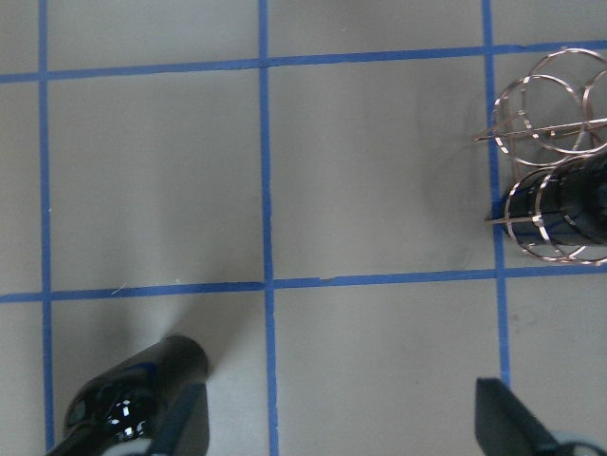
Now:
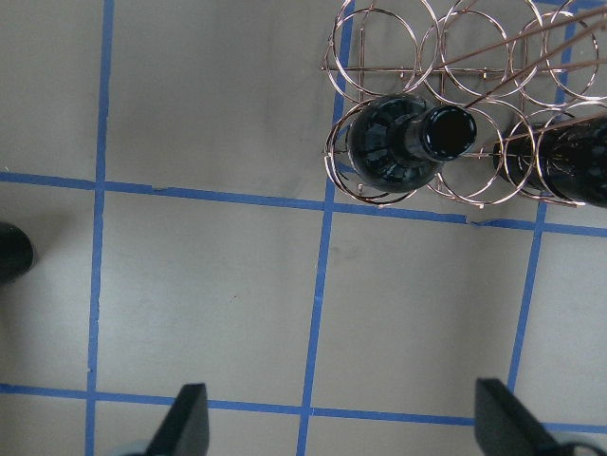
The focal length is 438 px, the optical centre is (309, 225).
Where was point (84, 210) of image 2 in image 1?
[255, 312]
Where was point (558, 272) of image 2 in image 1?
out of view
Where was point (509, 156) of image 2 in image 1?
out of view
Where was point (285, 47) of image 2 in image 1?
[433, 125]
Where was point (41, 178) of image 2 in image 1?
[211, 285]
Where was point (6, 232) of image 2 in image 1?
[186, 345]
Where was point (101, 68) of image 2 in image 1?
[260, 173]
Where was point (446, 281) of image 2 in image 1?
out of view
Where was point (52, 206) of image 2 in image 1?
[224, 312]
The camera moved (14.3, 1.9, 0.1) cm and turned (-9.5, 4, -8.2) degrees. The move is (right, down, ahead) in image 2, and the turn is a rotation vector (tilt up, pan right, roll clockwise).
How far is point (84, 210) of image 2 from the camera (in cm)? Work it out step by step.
Same point in image 1: (255, 312)
Lens distortion: small
Corrected for the turn = (255, 312) rotated by (9.5, -4, 8.2) degrees = (218, 228)
Parallax in x = 218 - 84 = 134 px
Pixels from centre = 218 - 309 = -91 px
Depth = (focal length * move right - pixels from centre * move ahead) / parallax = (438 * 14.3 - (-91) * 0.1) / 134 = (6263.4 - (-9.1)) / 134 = 6272.5 / 134 = 46.8 cm
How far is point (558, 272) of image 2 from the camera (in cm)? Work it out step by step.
Same point in image 1: out of view, so can't triangulate
Depth by eye: about 49.8 cm
